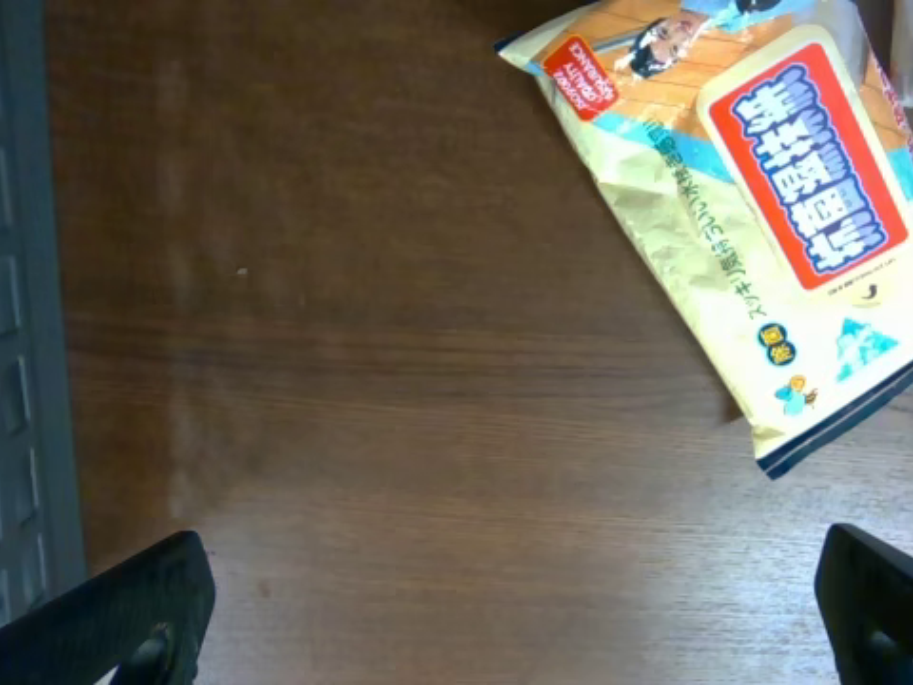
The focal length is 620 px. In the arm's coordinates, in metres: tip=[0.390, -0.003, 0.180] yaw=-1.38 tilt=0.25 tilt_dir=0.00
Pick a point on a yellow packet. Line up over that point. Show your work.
Yellow packet: pixel (721, 97)
Going straight down, the gripper lands at: (498, 331)
Error right in the image ≈ 0.084 m
Error up in the image ≈ 0.096 m
Image right, in the arm's axes = (cos(yaw), sin(yaw)) = (cos(-1.38), sin(-1.38)) = (0.190, -0.982)
Image up, in the arm's axes = (-sin(yaw), cos(yaw)) = (0.982, 0.190)
Move = error right × image right + error up × image up = 0.084 × (0.190, -0.982) + 0.096 × (0.982, 0.190) = (0.110, -0.064) m
Goal = tip + move = (0.390, -0.003) + (0.110, -0.064) = (0.500, -0.067) m
Length of the move = √(0.110² + (-0.064)²) = 0.127 m
Lined up before the move (within 0.02 m)? 0.127 ≥ 0.02, so no
